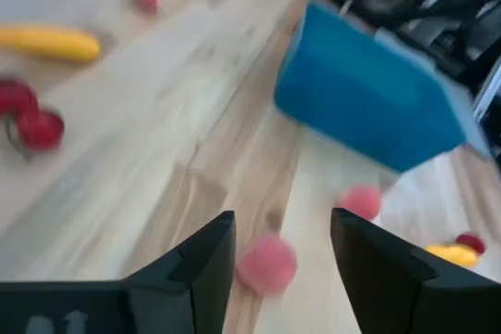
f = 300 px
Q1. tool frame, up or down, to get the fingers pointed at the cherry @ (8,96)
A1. Move up.

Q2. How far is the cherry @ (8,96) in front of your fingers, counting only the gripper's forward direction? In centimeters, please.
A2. Still 7.0cm.

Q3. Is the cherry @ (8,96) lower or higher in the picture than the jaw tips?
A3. In the picture, the cherry @ (8,96) appears higher than the jaw tips.

